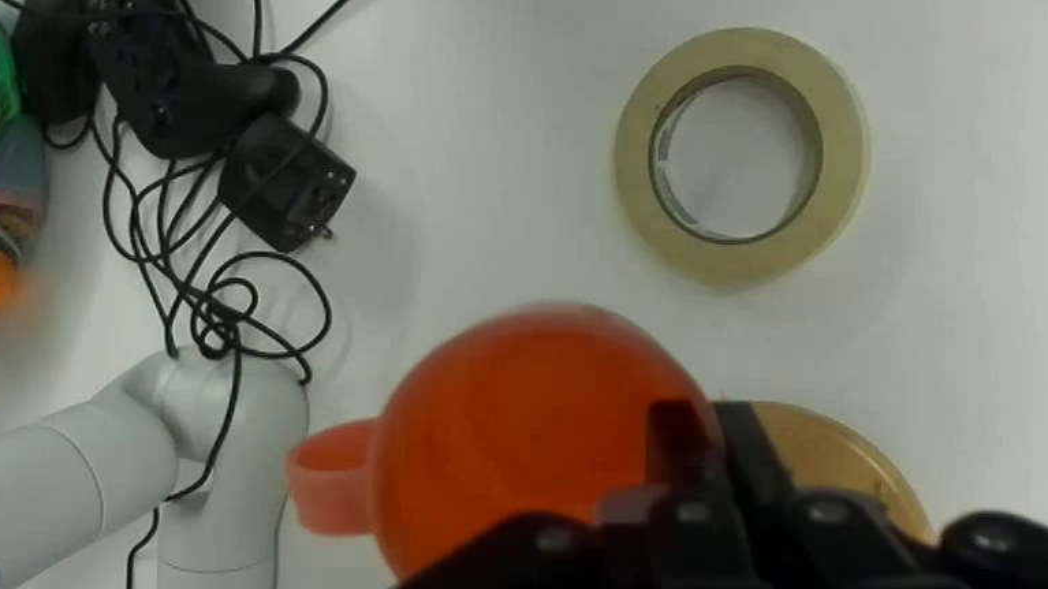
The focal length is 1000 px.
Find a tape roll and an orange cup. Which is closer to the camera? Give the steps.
Tape roll: at (742, 52), depth ~ 45.0 cm
Orange cup: at (504, 437), depth ~ 17.2 cm
Depths: 17.2 < 45.0
Closer to the camera: orange cup
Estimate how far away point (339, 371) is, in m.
0.591
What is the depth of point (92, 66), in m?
0.620
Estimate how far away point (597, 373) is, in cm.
17.5
